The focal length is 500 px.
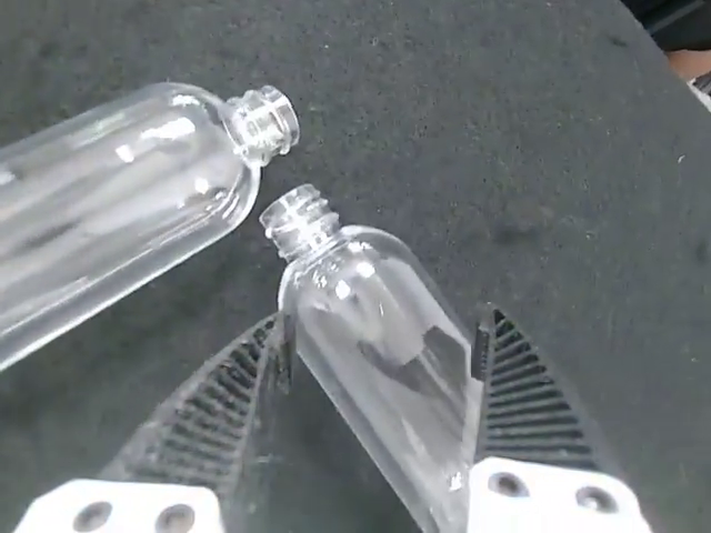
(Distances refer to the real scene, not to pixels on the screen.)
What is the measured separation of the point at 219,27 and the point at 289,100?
0.033m

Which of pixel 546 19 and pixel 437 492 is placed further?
pixel 546 19

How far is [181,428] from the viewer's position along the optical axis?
0.091 metres

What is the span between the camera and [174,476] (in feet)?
0.269

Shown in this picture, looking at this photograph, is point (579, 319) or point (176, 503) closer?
point (176, 503)

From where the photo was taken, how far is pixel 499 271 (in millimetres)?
183

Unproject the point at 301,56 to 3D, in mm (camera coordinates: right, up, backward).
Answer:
(-17, 72, -178)

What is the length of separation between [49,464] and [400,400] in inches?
3.43

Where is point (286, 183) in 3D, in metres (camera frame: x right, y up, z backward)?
(-0.020, 0.025, -0.163)

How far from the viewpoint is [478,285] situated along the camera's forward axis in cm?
17.8

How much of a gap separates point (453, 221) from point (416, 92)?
0.052m

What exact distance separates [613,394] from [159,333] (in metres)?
0.157

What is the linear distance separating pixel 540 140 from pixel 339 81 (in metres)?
0.087

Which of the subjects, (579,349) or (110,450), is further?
(579,349)

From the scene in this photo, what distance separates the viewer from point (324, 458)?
145mm

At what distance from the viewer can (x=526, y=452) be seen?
3.39 inches

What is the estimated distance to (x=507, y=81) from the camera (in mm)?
209

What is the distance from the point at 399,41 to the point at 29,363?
0.536 feet

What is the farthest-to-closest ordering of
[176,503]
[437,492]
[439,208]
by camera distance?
[439,208] > [437,492] > [176,503]

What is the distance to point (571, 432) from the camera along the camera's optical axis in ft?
0.296

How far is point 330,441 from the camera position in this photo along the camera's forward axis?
147mm

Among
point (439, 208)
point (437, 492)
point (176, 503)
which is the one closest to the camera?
point (176, 503)

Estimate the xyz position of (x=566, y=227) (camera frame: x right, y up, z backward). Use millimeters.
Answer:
(86, 13, -199)
